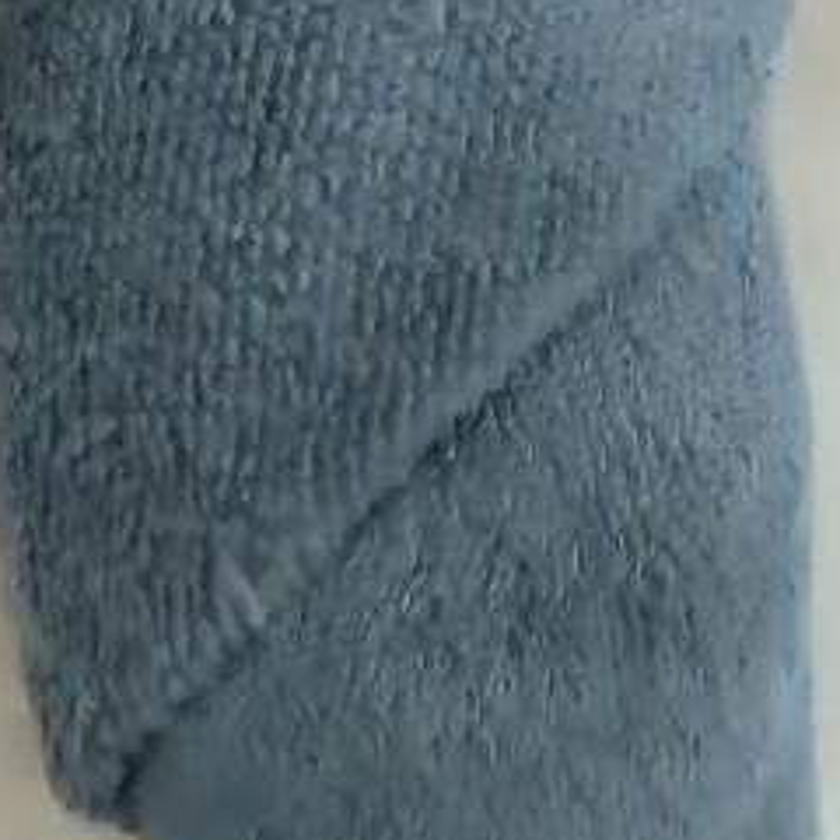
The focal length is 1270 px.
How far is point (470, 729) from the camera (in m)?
0.122
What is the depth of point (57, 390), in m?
0.111
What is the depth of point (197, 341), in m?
0.110
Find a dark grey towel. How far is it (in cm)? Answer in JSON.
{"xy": [421, 663], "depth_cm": 12.0}
